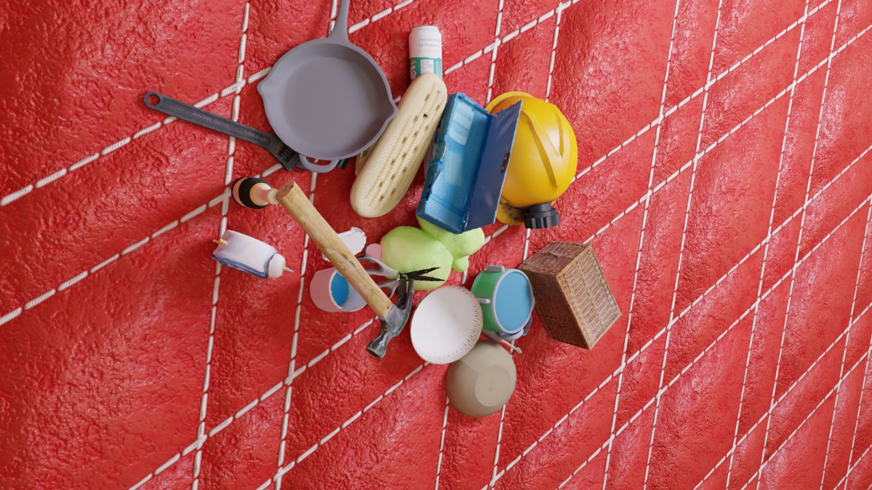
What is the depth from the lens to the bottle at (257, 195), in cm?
89.3
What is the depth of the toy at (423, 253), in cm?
108.2
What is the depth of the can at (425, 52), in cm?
106.1
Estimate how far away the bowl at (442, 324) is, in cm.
112.7
